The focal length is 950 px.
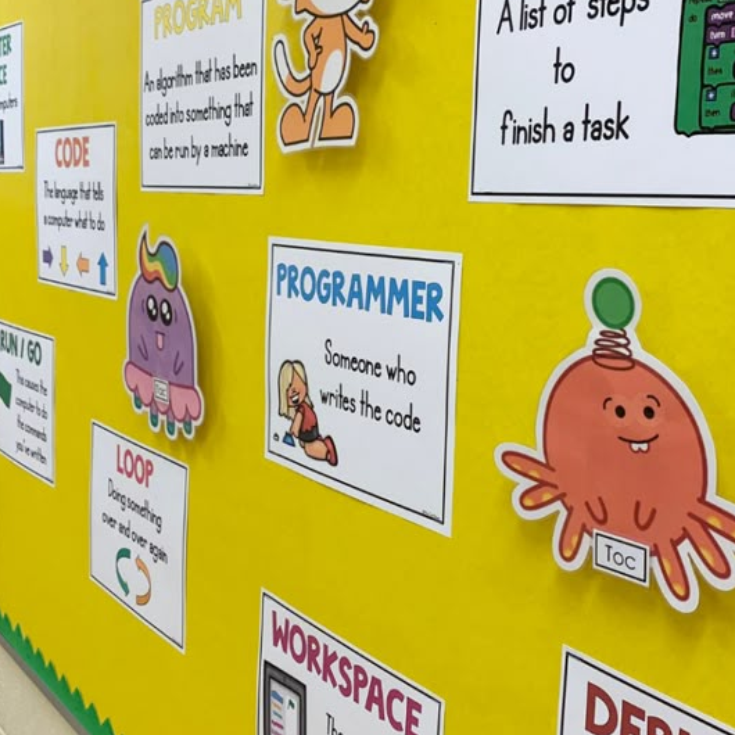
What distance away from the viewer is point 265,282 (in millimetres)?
792

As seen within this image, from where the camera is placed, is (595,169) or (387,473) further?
(387,473)

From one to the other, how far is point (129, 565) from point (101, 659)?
16 cm

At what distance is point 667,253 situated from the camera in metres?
0.48

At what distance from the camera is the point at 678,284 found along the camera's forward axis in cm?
48

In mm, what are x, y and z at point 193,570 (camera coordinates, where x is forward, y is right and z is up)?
(929, -169, -197)

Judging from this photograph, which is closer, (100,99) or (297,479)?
(297,479)

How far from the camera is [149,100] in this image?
0.94 meters

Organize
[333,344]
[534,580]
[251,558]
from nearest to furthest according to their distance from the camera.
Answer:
[534,580] → [333,344] → [251,558]

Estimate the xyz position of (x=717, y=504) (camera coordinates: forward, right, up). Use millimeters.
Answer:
(467, 171, -67)

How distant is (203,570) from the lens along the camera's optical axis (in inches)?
36.0

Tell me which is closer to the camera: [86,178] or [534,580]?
[534,580]

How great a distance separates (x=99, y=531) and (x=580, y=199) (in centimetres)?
77

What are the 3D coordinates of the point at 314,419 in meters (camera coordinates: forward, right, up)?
(0.74, -0.04, -0.04)

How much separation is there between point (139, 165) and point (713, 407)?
2.23 ft

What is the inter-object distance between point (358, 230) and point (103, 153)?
471mm

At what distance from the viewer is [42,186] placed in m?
1.19

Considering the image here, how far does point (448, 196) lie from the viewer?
24.0 inches

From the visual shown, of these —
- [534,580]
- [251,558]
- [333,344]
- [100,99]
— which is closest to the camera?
[534,580]

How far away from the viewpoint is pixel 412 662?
68cm

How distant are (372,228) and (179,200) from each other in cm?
30

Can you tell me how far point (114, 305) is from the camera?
3.42 ft

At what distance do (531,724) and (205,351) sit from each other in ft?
1.46
